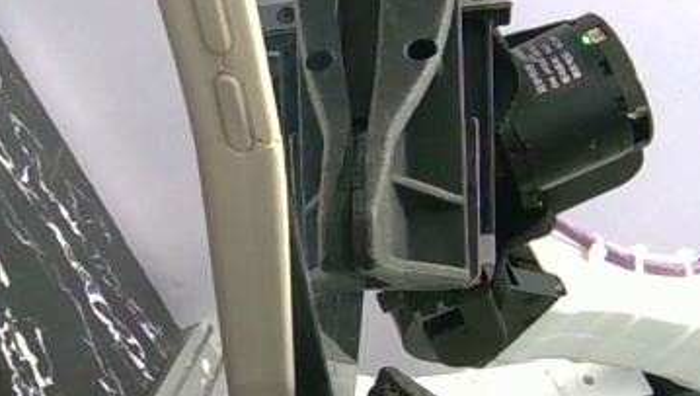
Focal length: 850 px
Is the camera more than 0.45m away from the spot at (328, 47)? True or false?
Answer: False.
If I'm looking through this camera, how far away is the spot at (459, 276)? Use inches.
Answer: 9.2in.
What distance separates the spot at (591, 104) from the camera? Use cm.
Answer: 32.7cm.
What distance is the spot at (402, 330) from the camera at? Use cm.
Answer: 38.7cm.
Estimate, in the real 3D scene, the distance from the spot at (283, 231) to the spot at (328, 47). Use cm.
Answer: 12.4cm.
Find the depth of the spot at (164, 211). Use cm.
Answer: 76.6cm.
